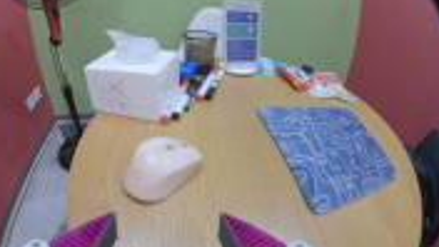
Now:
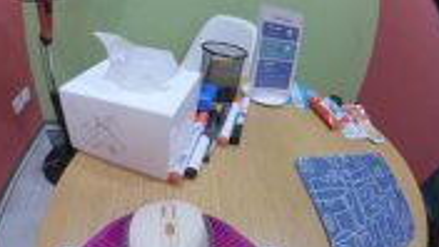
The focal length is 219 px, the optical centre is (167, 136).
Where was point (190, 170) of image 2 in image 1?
[175, 114]
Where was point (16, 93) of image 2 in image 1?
[28, 92]
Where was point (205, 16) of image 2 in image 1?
[194, 10]
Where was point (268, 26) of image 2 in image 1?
[230, 13]
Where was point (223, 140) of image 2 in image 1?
[199, 97]
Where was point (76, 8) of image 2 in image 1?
[78, 12]
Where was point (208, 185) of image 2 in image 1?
[188, 124]
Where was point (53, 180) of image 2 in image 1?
[68, 167]
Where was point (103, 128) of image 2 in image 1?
[115, 90]
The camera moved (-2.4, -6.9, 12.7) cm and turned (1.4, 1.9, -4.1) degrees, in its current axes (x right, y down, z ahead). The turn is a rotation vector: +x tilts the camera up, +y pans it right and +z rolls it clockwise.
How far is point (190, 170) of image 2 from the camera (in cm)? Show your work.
In image 1: (175, 114)
Lens distortion: small
With the camera's turn undone = (175, 114) rotated by (-1.4, -1.9, 4.1) degrees = (169, 120)
Parallax in y = 120 - 170 = -50 px
Pixels from centre = 120 - 136 = -16 px
Depth = (focal length * move down - pixels from centre * move ahead) / parallax = (219 * (-6.9) - (-16) * 12.7) / (-50) = (-1511.1 - (-203.2)) / (-50) = -1307.9 / (-50) = 26.2 cm
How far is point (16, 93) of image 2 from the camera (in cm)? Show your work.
In image 1: (28, 92)
Lens distortion: too large to triangulate
Depth by eye ~ 104.4 cm
